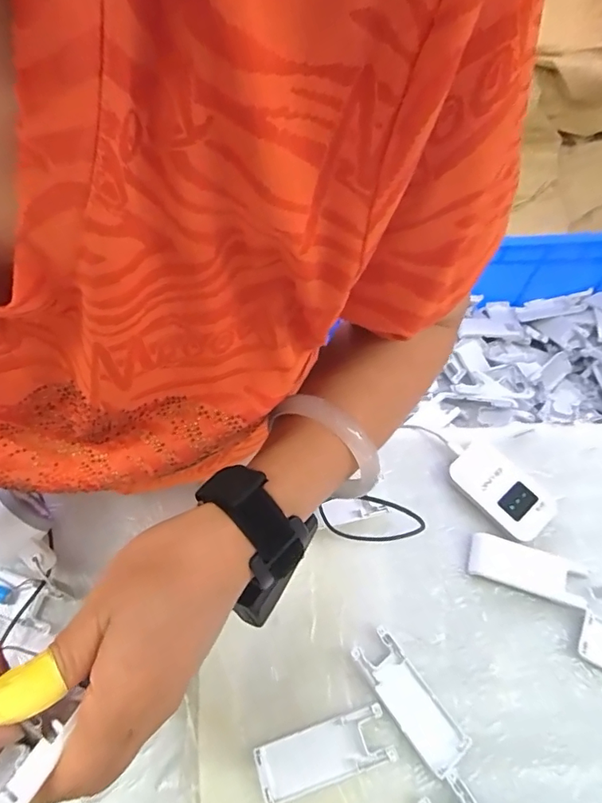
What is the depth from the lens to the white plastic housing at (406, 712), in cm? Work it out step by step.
Opposite edges: (357, 647), (450, 771)
Real size across the view ≈ 12.9 cm
Size in pixels = √((450 − 357)² + (771 − 647)²) = 155 px
Focal length ≈ 480 px
Depth = focal length × real size / size in pixels = 480 × 12.9 / 155 = 39.9 cm
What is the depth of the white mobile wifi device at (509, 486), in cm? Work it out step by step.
Opposite edges: (461, 452), (546, 527)
Real size across the view ≈ 11.2 cm
Size in pixels = √((546 − 461)² + (527 − 452)²) = 113 px
Depth = focal length × real size / size in pixels = 480 × 11.2 / 113 = 47.6 cm
